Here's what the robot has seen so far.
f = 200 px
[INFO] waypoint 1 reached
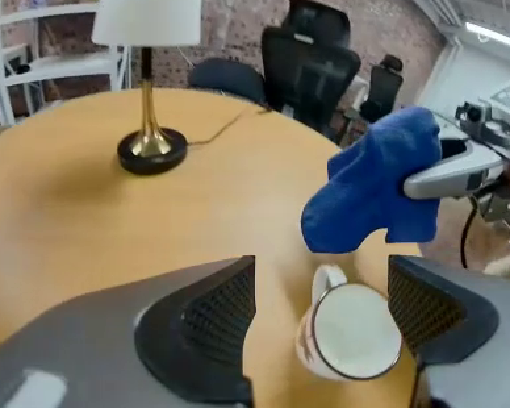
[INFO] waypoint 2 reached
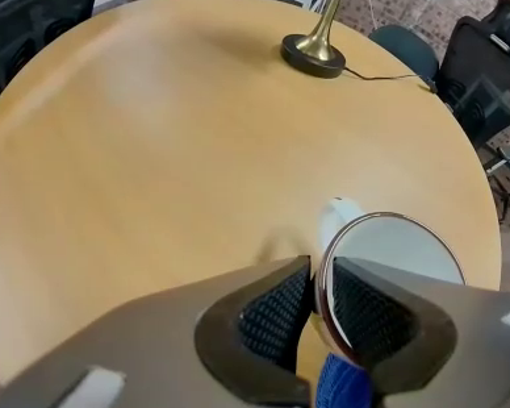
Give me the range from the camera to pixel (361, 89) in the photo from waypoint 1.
2.08 meters
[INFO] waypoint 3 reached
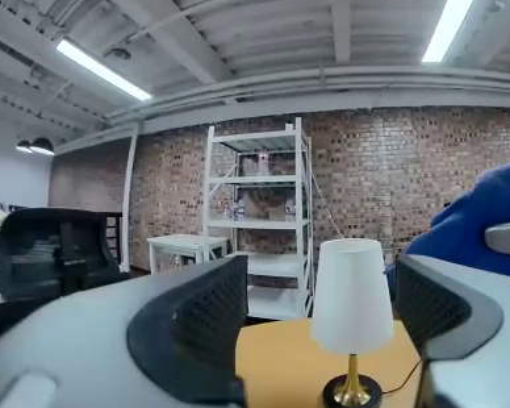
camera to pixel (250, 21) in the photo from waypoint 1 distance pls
1.57 meters
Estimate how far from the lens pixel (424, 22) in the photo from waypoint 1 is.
1.72 meters
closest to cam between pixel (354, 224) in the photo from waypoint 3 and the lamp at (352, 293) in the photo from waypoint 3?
the lamp at (352, 293) in the photo from waypoint 3
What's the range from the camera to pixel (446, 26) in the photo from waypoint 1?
1.60 meters
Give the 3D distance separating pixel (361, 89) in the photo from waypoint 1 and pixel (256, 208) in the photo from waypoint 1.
2.69 meters
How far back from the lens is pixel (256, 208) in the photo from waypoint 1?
0.33 meters
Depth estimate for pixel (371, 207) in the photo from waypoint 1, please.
0.17 meters
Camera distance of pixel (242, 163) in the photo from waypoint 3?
2.61 meters
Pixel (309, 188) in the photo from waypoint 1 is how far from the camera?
0.38 meters
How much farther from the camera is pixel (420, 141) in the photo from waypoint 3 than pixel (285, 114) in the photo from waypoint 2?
1.43 meters
